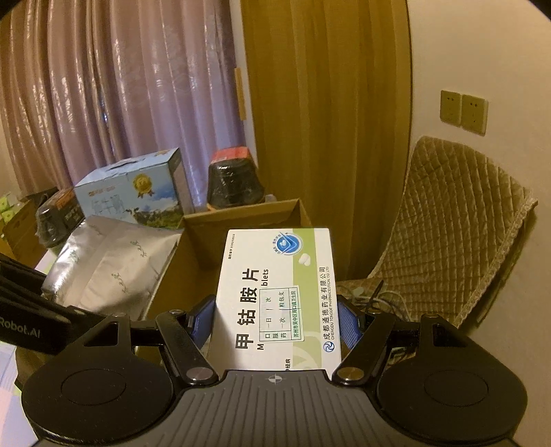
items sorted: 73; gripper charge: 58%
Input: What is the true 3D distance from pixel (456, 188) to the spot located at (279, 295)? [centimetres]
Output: 58.6cm
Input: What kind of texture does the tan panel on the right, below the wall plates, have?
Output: It has a woven, wicker-like texture.
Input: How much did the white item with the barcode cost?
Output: I can't tell its price from the photo.
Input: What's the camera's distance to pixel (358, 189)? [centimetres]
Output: 79.4cm
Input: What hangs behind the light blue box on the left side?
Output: Curtain
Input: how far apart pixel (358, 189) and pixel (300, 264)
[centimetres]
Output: 72.1cm
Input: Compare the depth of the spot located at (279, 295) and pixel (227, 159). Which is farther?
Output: pixel (227, 159)
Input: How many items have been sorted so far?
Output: 73 items
